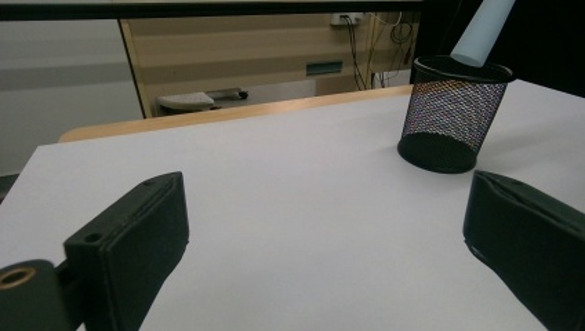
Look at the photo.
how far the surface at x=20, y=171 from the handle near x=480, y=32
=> approx 62.6 in
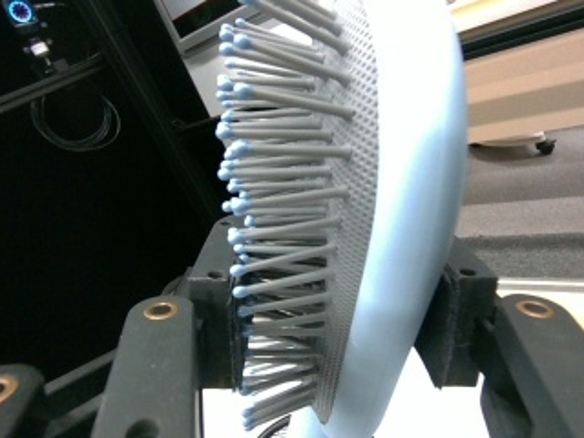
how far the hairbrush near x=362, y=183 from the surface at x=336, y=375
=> approx 1.7 in
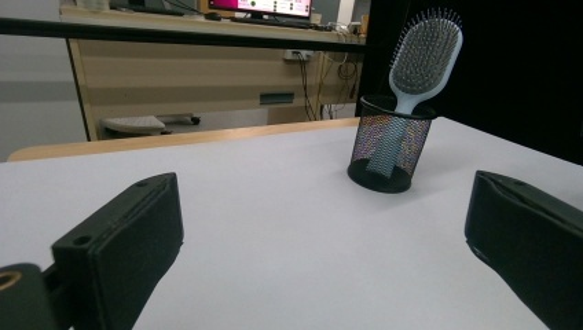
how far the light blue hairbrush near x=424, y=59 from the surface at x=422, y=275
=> approx 10.0 in
